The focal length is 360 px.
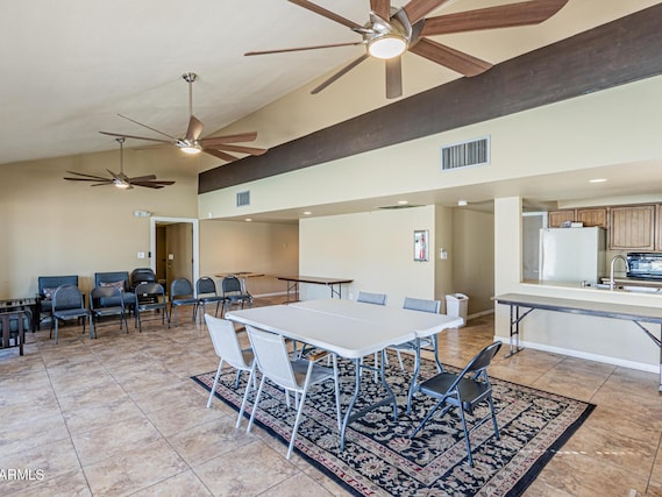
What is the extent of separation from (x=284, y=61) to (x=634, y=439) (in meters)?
4.88

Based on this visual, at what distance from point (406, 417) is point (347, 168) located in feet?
11.6

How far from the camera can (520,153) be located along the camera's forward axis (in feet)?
11.7

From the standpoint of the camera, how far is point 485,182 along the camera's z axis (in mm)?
3881

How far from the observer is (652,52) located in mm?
2774

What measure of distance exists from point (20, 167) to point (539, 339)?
8927mm

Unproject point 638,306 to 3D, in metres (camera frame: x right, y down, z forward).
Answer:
(3.24, 0.61, 3.81)

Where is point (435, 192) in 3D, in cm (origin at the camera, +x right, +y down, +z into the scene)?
(134, -71, 463)

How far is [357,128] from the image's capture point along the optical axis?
5118 mm

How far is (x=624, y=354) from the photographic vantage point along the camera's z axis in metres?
4.09

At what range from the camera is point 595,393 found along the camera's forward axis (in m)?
3.35

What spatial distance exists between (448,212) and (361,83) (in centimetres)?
269

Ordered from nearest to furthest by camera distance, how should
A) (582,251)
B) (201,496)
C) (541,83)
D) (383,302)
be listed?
1. (201,496)
2. (541,83)
3. (383,302)
4. (582,251)

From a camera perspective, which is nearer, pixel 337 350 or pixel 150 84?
pixel 337 350

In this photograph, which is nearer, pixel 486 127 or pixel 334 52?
pixel 486 127

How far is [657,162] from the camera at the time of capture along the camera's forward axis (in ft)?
9.88

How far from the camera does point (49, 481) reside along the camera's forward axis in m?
2.19

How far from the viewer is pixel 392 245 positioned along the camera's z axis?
21.8 ft

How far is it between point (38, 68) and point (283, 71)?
8.88ft

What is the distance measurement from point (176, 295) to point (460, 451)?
5.75m

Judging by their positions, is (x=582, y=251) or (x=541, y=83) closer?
(x=541, y=83)

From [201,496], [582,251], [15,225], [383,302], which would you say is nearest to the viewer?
[201,496]

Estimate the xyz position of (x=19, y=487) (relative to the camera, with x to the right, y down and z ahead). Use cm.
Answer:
(-182, 139, 214)
